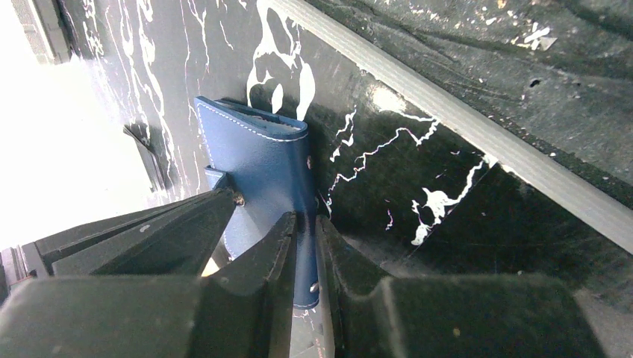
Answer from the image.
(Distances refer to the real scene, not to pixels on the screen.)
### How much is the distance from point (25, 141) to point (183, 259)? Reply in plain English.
Around 70.5cm.

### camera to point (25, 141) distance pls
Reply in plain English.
That's 63.1cm.

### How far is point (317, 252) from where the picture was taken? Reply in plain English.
Looks like 13.6cm.

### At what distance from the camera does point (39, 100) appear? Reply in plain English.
Close to 60.0cm.

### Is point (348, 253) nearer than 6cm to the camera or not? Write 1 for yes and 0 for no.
0

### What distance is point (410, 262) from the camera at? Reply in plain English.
12.0cm from the camera.

